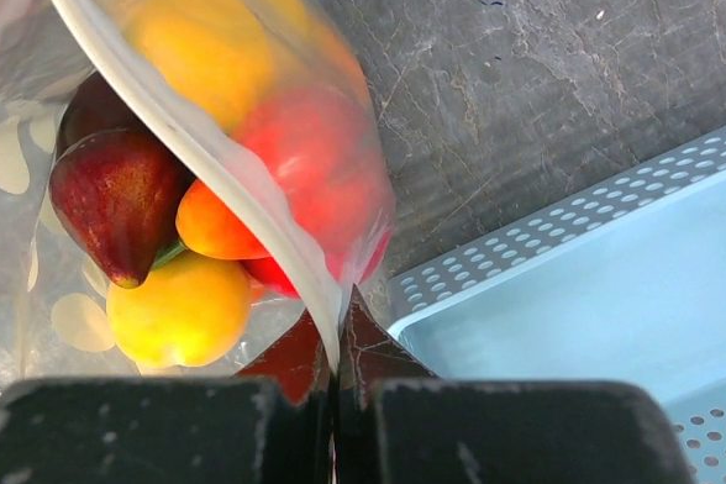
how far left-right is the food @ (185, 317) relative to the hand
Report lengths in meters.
0.060 m to the left

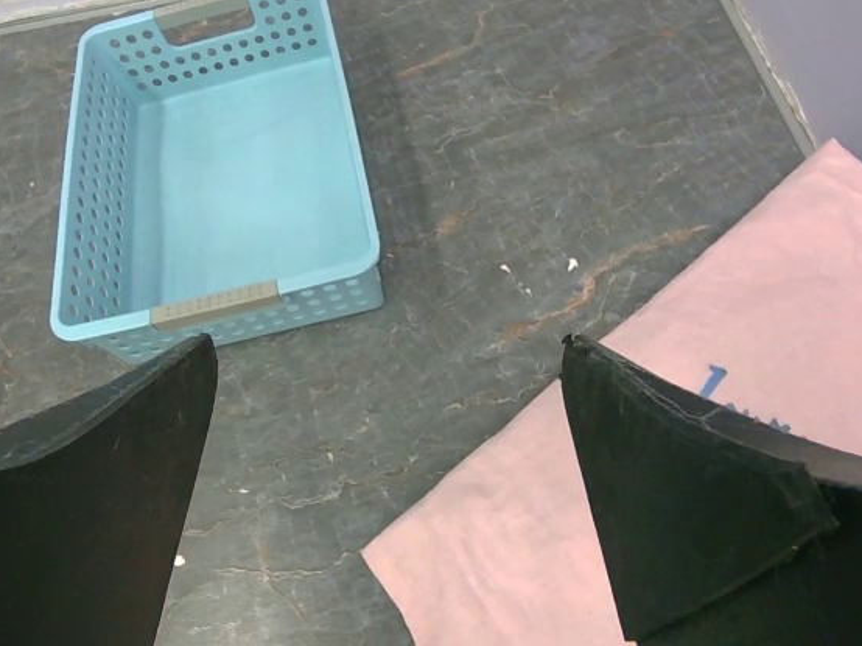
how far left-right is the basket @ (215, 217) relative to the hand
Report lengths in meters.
0.142 m to the left

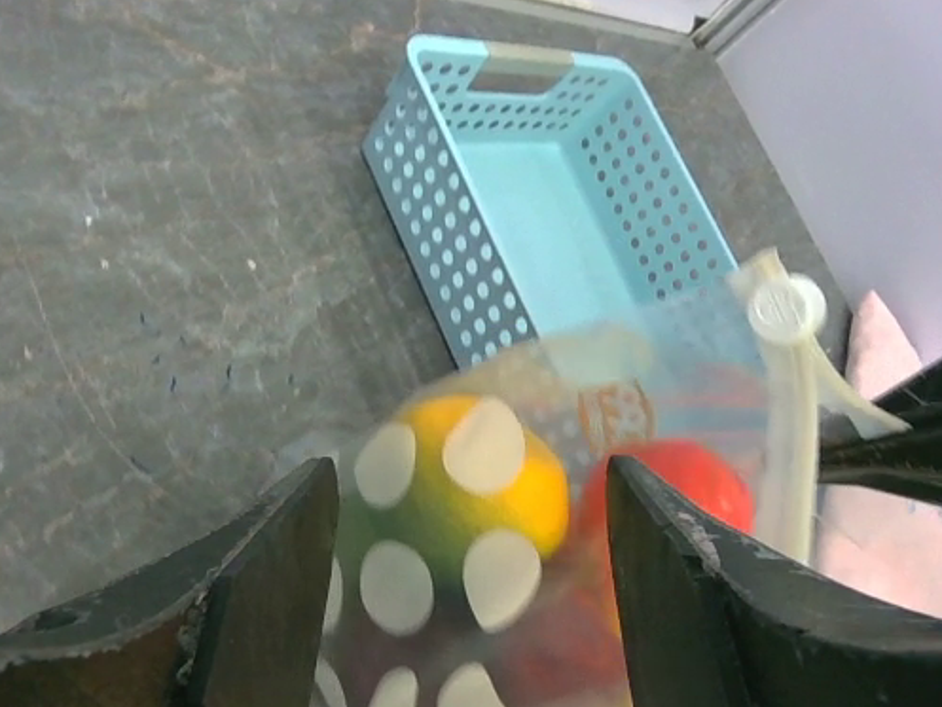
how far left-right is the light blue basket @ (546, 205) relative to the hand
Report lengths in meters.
0.055 m to the right

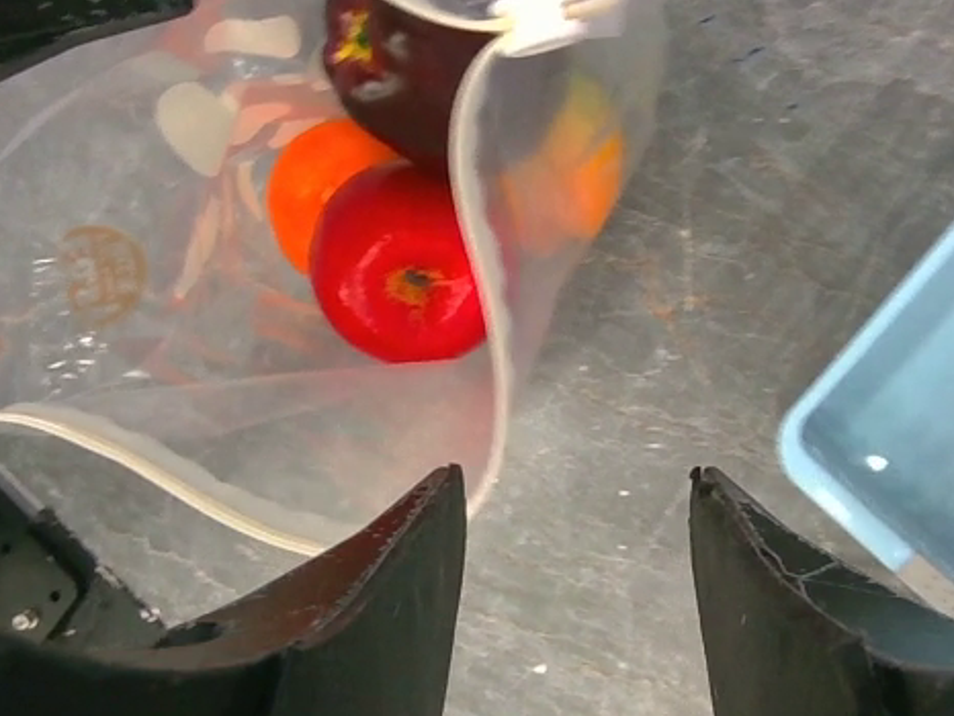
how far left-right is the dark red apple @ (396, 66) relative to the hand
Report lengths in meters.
0.056 m to the left

